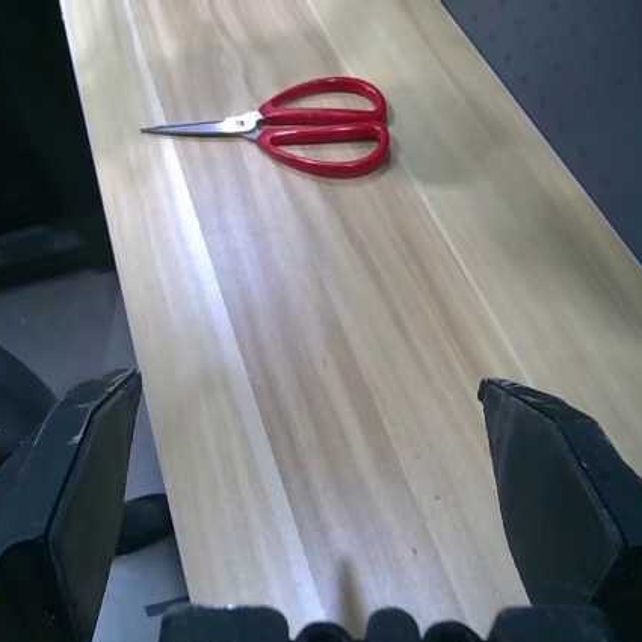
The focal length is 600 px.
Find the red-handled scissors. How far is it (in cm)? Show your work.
Location: (321, 124)
Endpoints: (151, 127), (385, 127)
Apparent size = 385 − 151 = 234 px
Physical size ≈ 15.8 cm
Distance from the camera = focal length × physical size / apparent size = 600 × 15.8 / 234 = 40.5 cm
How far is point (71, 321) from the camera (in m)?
1.102
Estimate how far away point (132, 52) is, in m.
0.456
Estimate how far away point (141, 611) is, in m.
0.853
